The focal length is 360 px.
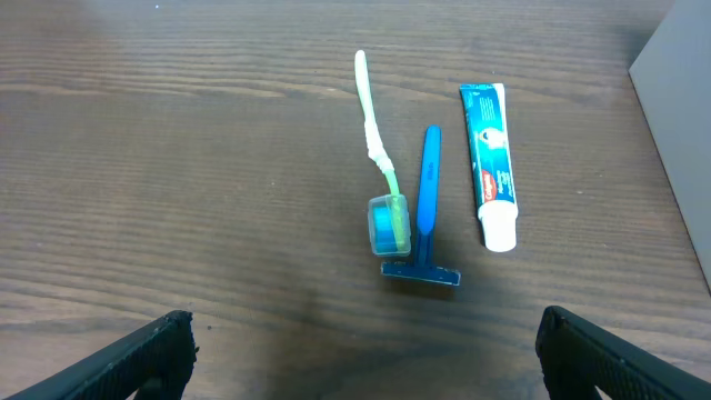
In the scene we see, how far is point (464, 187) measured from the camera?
234mm

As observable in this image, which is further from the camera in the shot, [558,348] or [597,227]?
[597,227]

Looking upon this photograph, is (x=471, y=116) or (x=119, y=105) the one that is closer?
(x=471, y=116)

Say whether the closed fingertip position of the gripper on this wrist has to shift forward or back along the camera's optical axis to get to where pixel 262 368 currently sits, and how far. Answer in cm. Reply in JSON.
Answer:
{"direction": "forward", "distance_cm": 8.6}

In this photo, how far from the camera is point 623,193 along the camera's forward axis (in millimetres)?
224

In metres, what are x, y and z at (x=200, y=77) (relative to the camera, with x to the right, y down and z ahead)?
(-0.136, -0.107, 0.311)

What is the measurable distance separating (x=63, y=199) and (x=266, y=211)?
0.145 m

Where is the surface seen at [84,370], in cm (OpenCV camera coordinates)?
(-4.8, 3.0, 6.3)

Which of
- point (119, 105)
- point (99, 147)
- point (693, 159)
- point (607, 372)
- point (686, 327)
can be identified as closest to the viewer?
point (607, 372)

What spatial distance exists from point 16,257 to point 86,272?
5.1cm

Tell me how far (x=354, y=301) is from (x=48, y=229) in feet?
0.682

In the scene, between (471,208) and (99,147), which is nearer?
(471,208)

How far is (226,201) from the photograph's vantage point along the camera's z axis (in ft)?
0.780

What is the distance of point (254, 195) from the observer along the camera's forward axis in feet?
0.785

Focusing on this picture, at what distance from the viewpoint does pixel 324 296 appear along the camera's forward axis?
0.199 meters

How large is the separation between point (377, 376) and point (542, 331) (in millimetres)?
105

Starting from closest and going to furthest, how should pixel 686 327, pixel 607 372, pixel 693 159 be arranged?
pixel 607 372, pixel 686 327, pixel 693 159

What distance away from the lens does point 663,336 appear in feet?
0.585

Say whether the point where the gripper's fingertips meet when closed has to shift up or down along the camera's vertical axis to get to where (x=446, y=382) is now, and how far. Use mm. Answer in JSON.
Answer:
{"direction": "down", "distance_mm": 54}

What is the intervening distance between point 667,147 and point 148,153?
0.356 meters

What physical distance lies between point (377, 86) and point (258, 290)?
0.183 metres

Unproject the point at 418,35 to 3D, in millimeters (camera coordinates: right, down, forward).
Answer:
(55, -151, 326)

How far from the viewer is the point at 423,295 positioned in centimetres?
19.7

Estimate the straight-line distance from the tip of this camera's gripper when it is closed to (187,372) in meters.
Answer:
0.045

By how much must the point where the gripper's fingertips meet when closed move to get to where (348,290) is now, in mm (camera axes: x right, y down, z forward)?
(-4, 16, 105)

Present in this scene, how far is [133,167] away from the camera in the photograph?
259 mm

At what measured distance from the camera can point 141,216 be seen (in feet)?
0.771
